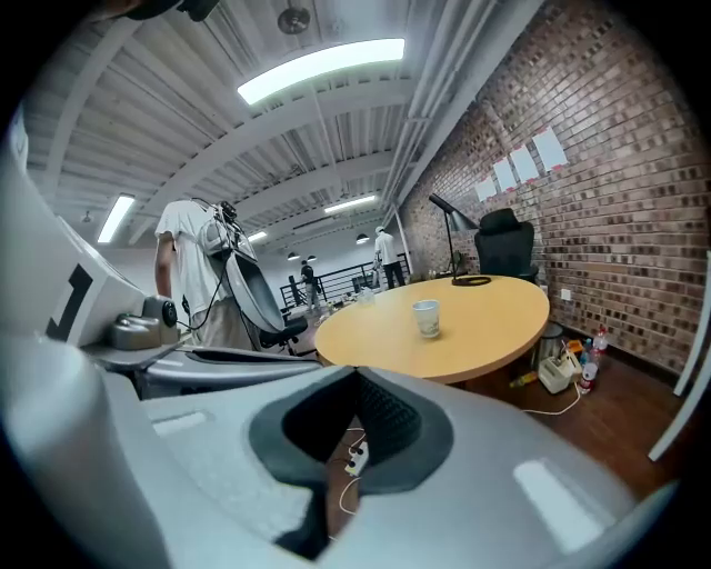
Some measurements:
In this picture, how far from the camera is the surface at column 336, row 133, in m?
2.0
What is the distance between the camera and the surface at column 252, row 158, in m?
2.0
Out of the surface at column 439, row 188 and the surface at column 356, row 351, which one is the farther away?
surface at column 439, row 188
